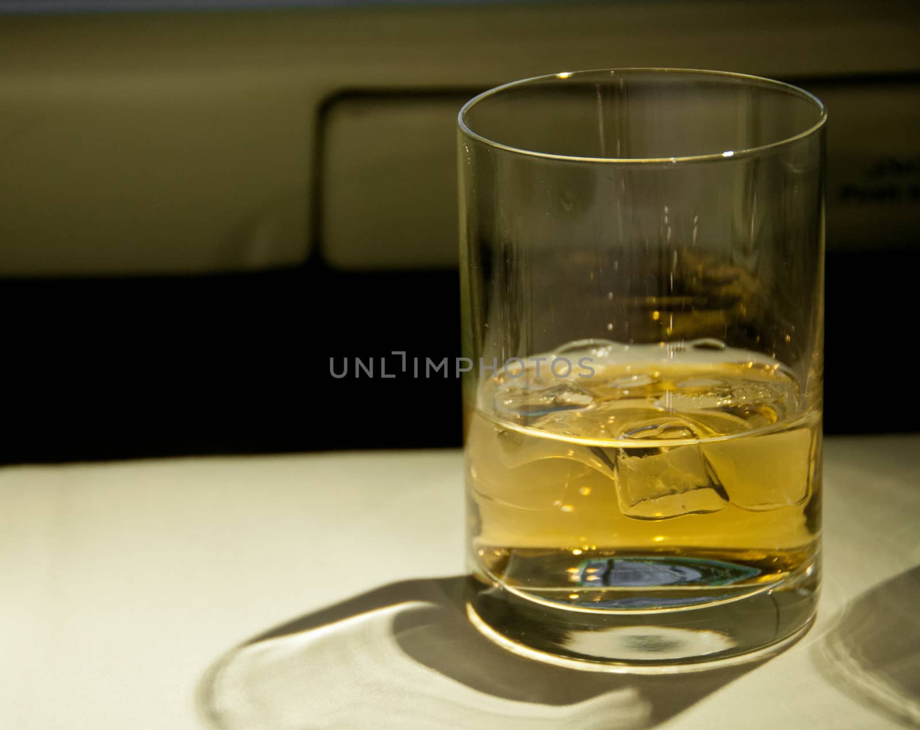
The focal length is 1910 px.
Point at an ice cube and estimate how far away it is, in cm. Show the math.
Position in the image: (666, 482)
Opposite edges: (616, 478), (724, 490)
Size in the image = √((724 - 616)² + (490 - 478)²) = 109 px
Actual size ≈ 2.0 cm
Depth = focal length × actual size / size in the image = 1910 × 2.0 / 109 = 35.0 cm
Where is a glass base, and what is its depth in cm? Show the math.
Position in the image: (648, 629)
Opposite edges: (480, 631), (812, 620)
Size in the image = √((812 - 480)² + (631 - 620)²) = 332 px
Actual size ≈ 6.3 cm
Depth = focal length × actual size / size in the image = 1910 × 6.3 / 332 = 36.2 cm
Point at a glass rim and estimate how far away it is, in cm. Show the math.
Position in the image: (645, 160)
Opposite edges: (457, 119), (824, 113)
Size in the image = √((824 - 457)² + (119 - 113)²) = 367 px
Actual size ≈ 7.1 cm
Depth = focal length × actual size / size in the image = 1910 × 7.1 / 367 = 37.0 cm
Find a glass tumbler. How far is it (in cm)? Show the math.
Position in the image: (642, 363)
Opposite edges: (642, 69), (642, 667)
Size in the image = 667 - 69 = 598 px
Actual size ≈ 11.4 cm
Depth = focal length × actual size / size in the image = 1910 × 11.4 / 598 = 36.4 cm
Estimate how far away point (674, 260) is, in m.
0.357
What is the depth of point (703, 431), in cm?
36.1
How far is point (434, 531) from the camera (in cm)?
42.8
